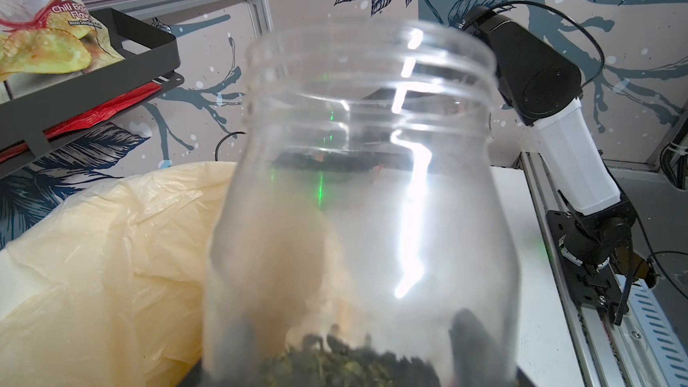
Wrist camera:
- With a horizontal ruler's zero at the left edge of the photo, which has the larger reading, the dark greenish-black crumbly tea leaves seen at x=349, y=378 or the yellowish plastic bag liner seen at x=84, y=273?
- The dark greenish-black crumbly tea leaves.
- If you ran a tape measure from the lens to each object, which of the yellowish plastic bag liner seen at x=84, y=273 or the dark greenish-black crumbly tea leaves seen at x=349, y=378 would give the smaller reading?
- The dark greenish-black crumbly tea leaves.
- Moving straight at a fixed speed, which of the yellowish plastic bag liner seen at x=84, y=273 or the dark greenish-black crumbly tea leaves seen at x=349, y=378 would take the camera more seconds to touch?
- The yellowish plastic bag liner.
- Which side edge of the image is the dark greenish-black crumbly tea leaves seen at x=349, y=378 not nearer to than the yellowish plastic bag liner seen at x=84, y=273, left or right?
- Left.
